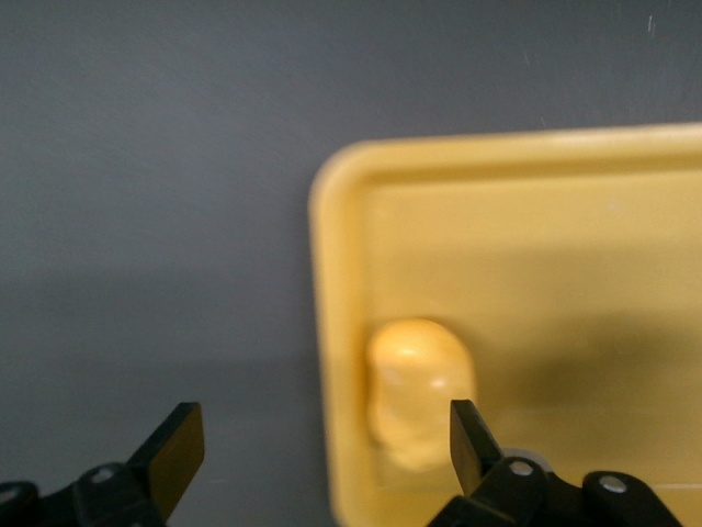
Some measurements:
depth from camera for the tray at [329, 220]
0.246 metres
With the gripper opened to 0.03 metres, will the potato at [417, 390] fit between the fingers? Reply YES or NO.
NO
Calculate the distance from the potato at [417, 390] to the tray at [329, 220].
0.108 metres
How much does the potato at [417, 390] measure along its longest side?
0.087 metres
